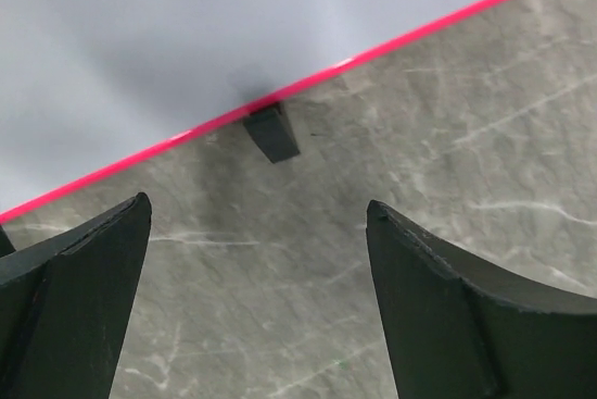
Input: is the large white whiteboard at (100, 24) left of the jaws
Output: yes
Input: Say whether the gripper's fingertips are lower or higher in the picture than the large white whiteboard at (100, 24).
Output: lower
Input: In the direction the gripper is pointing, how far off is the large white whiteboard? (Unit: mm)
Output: 75
